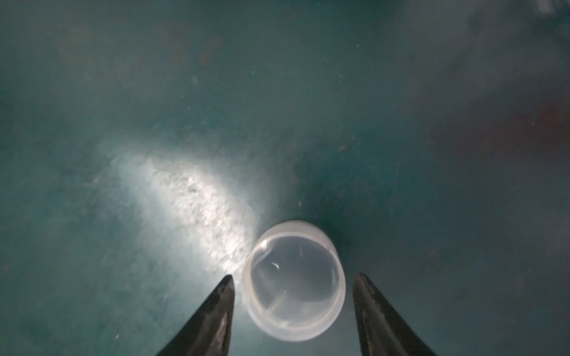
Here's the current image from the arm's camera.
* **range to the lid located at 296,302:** 115 mm.
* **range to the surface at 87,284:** 124 mm.
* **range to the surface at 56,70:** 119 mm.
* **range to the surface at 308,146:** 114 mm.
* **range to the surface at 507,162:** 109 mm.
